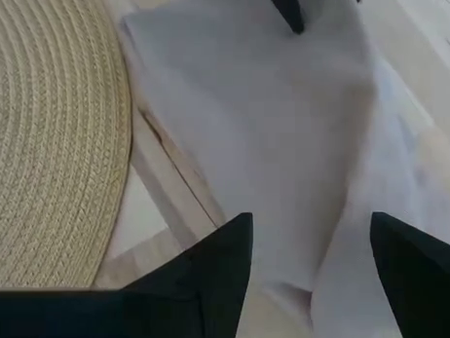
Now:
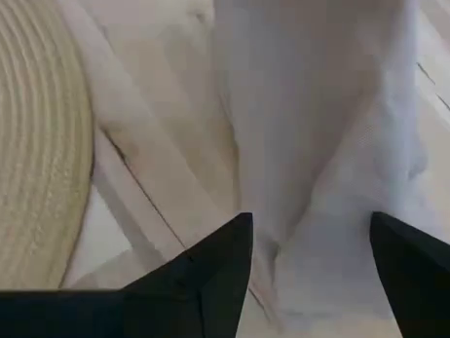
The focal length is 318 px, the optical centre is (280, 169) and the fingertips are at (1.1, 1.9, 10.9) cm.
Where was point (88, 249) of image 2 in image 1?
[127, 227]
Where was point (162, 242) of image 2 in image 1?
[196, 222]
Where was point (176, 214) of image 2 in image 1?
[209, 196]
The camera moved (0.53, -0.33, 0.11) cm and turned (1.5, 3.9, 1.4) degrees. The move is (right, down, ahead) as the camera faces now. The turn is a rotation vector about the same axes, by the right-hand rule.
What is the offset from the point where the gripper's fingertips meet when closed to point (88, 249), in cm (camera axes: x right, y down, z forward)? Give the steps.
Match in image 1: (127, 227)
Lens distortion: small, but the parallax is too slight for a reliable depth
Depth ~ 14.6 cm
Right of the camera ~ -8.9 cm
Down from the camera ~ 3.8 cm
Offset = (right, down, depth) - fingertips = (-8.9, 3.8, 14.6) - (1.1, 1.9, 10.9) = (-10.0, 1.9, 3.7) cm
If I closed now, would that point be between the fingertips? no
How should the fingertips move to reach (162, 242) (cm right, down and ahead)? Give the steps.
Match in image 1: (196, 222)
Lens distortion: small
Corrected for the turn = (196, 222) rotated by (-1.5, -3.9, -1.4) degrees = (173, 234)
Shift in x = 173 - 162 = 11 px
Pixels from centre = 173 - 280 = -107 px
Depth = (focal length * move right - pixels from centre * move ahead) / shift = (318 * 0.53 - (-107) * 0.11) / 11 = (168.54 - (-11.77)) / 11 = 180.31 / 11 = 16.4 cm
Right of the camera = (x - centre x) * depth / focal length = (162 - 280) * 16.4 / 318 = -6.1 cm
Down from the camera = (y - centre y) * depth / focal length = (242 - 169) * 16.4 / 318 = 3.8 cm
Offset = (right, down, depth) - fingertips = (-6.1, 3.8, 16.4) - (1.1, 1.9, 10.9) = (-7.2, 1.9, 5.5) cm
If I closed now, would that point be between the fingertips? no
